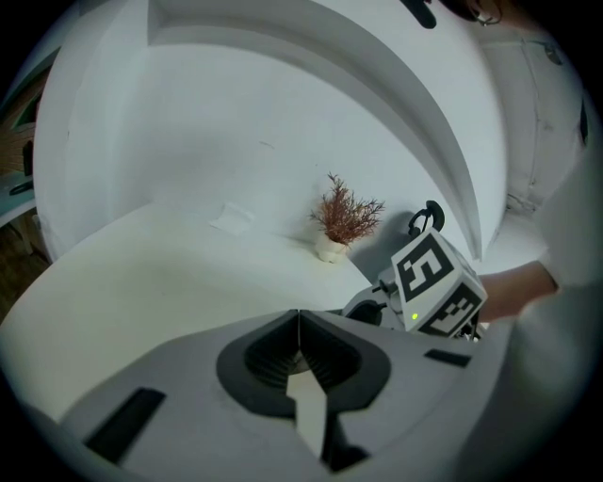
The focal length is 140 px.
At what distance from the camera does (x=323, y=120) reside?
0.373 meters

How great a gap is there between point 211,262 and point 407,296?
0.323 meters

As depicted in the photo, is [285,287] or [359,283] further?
[359,283]

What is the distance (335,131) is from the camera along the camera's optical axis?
0.398 meters

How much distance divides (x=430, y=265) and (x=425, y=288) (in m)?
0.023

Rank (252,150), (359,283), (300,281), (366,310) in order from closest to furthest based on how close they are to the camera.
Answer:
(366,310) → (300,281) → (252,150) → (359,283)

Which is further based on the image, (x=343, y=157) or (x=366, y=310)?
(x=343, y=157)

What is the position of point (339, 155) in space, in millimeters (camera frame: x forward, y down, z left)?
(442, -298, -134)

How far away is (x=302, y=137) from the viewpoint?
38.8 cm

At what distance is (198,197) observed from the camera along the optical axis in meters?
0.385

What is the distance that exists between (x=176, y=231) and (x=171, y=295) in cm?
20.4

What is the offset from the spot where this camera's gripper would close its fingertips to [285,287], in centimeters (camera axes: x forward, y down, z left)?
(18.4, 4.6, 4.2)

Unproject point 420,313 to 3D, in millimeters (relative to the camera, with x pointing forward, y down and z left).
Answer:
(86, 57, -95)

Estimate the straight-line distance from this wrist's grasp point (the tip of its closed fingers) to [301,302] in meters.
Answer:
0.179

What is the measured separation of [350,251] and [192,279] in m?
0.621

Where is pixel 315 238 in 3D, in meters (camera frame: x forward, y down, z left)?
(0.571, -0.011, -0.057)

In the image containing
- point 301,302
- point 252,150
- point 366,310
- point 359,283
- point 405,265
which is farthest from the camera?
point 359,283

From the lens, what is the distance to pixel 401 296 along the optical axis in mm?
113

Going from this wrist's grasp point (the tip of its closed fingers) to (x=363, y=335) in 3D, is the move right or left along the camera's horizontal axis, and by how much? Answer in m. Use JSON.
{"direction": "right", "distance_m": 0.023}

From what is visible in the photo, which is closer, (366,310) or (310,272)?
(366,310)

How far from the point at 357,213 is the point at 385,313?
35.8cm

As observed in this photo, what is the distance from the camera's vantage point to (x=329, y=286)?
14.17 inches

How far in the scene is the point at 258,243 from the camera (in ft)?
1.354

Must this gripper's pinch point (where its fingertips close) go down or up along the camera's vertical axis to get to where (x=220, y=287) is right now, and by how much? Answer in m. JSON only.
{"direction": "down", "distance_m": 0.028}

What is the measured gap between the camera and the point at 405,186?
22.59 inches

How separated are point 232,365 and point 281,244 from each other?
0.427m

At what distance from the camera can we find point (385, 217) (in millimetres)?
626
